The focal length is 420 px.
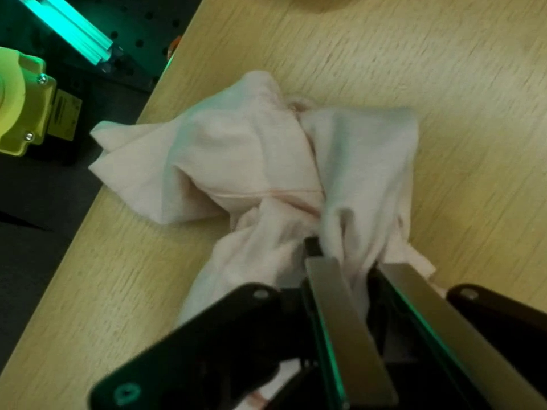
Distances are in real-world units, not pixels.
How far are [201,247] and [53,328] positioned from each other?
0.10 m

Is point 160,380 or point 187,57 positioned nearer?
point 160,380

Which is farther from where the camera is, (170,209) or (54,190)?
(54,190)

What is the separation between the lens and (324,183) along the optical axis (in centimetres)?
16.2

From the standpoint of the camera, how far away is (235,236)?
0.554 ft

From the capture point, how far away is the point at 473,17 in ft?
0.73

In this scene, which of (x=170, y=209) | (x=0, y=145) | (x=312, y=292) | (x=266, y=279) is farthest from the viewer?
(x=0, y=145)

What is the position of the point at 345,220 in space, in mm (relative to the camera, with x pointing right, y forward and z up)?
(26, 150, -5)

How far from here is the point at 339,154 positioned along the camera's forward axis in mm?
158

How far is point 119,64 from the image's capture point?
1.102ft

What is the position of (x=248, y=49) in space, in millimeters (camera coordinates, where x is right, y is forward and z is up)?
(-15, 240, 89)

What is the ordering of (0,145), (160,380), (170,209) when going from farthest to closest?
1. (0,145)
2. (170,209)
3. (160,380)

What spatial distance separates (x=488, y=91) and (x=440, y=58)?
30 millimetres

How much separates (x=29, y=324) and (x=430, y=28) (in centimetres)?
28.6

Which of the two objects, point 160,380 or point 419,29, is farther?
point 419,29

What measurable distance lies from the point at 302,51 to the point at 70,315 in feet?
0.67

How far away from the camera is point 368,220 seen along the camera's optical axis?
14.7cm

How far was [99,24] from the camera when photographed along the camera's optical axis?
0.33 meters

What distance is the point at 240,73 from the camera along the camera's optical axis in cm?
24.0

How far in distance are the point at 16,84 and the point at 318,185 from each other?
0.25 meters

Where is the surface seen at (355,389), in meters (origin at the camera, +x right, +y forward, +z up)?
(0.014, 0.074, -0.032)

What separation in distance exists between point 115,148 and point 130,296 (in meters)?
0.09

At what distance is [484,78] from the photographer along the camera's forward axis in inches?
8.76
